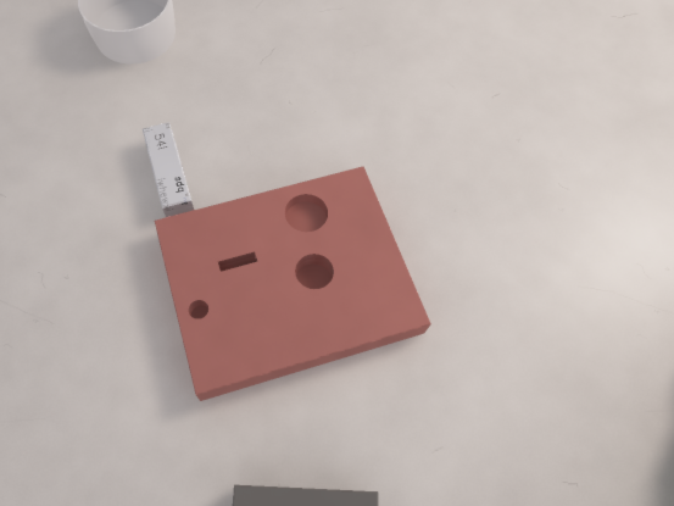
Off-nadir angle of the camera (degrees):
26
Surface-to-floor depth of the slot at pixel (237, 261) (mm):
12
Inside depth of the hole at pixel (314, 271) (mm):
14
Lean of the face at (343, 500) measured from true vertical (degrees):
90
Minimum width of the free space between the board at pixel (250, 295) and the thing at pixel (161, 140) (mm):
8
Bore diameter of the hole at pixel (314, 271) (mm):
21
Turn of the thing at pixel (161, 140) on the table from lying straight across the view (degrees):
71
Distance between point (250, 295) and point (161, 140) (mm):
116
